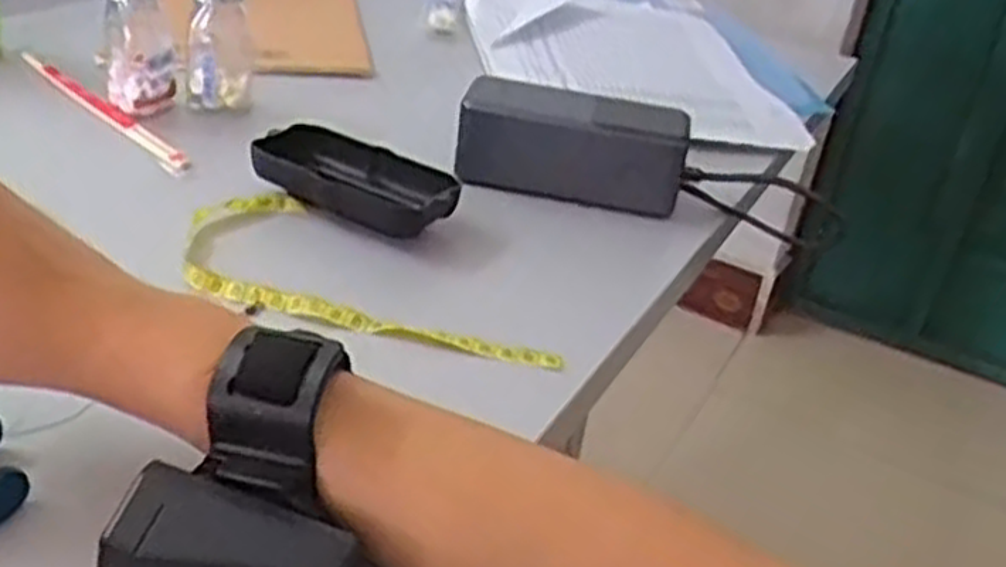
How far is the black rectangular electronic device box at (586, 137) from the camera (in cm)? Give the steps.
Edges: (458, 127), (685, 167)
Actual size ~ 12.9 cm
Size in pixels = sqrt((685 - 458)**2 + (167 - 127)**2) = 230 px
Focal length ~ 1000 px
Depth = focal length * actual size / size in pixels = 1000 * 12.9 / 230 = 56.1 cm
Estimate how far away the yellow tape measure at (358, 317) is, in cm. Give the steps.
Edges: (182, 277), (562, 358)
Actual size ~ 17.8 cm
Size in pixels = sqrt((562 - 182)**2 + (358 - 277)**2) = 389 px
Depth = focal length * actual size / size in pixels = 1000 * 17.8 / 389 = 45.8 cm
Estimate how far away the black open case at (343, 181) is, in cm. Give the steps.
Edges: (254, 140), (447, 216)
Actual size ~ 10.9 cm
Size in pixels = sqrt((447 - 254)**2 + (216 - 140)**2) = 207 px
Depth = focal length * actual size / size in pixels = 1000 * 10.9 / 207 = 52.7 cm
